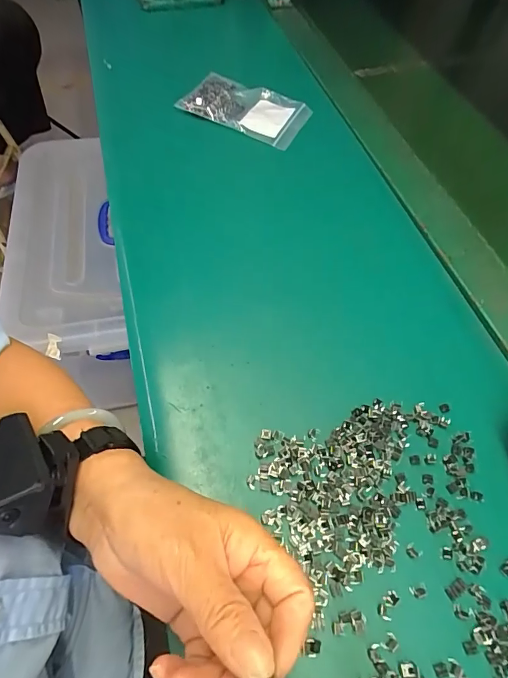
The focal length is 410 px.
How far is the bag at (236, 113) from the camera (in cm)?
52.5
